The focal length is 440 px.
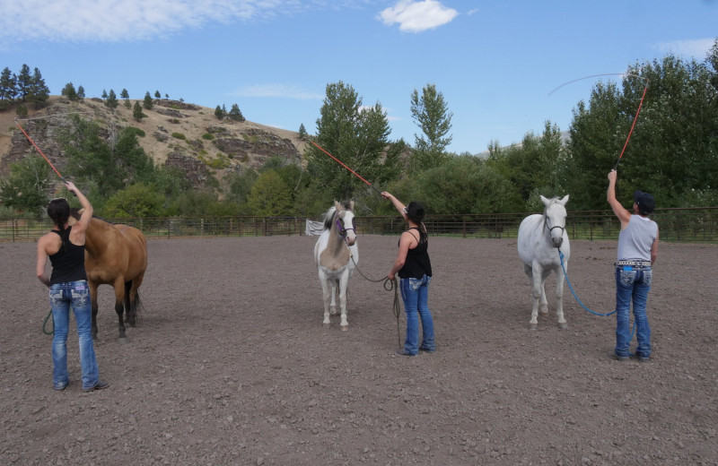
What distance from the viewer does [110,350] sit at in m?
5.09

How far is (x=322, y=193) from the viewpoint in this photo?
4106cm

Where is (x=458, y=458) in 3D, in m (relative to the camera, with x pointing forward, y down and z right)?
(2.80, 1.42, 0.63)

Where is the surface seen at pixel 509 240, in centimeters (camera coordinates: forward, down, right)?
(2206, 38, 748)

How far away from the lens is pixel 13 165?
44875 millimetres

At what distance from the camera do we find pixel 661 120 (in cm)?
2155

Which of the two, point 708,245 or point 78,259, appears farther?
point 708,245

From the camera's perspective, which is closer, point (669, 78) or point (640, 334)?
point (640, 334)

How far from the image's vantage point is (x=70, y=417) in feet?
11.1

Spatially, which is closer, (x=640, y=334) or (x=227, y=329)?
(x=640, y=334)

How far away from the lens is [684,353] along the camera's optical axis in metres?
4.64

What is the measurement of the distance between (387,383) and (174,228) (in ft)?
91.5

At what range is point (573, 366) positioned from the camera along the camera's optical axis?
436cm

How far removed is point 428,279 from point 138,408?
2.93 meters

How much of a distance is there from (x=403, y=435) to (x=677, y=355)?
3340 mm

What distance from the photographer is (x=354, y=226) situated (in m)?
5.88

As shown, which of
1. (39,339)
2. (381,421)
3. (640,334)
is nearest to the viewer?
(381,421)

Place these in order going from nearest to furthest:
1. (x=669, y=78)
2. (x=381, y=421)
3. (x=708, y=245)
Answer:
(x=381, y=421) → (x=708, y=245) → (x=669, y=78)

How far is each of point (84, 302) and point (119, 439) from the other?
132 cm

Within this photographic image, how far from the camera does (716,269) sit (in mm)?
10391

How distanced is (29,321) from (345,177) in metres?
34.0

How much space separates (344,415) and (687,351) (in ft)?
12.5

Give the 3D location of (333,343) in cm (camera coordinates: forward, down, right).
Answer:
(533, 133, -31)
